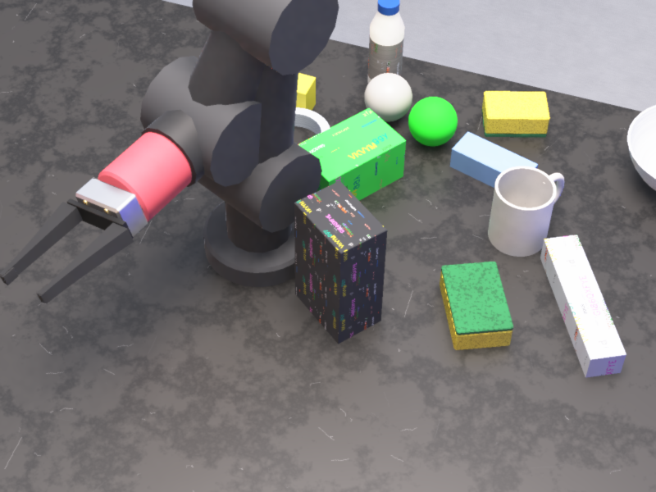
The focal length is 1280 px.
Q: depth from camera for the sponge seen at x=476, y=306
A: 1.52 metres.
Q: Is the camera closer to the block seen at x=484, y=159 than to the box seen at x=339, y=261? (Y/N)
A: N.
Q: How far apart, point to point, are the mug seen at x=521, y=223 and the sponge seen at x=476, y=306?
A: 0.13 metres.
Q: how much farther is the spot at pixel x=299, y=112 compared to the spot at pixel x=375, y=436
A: 0.32 metres.
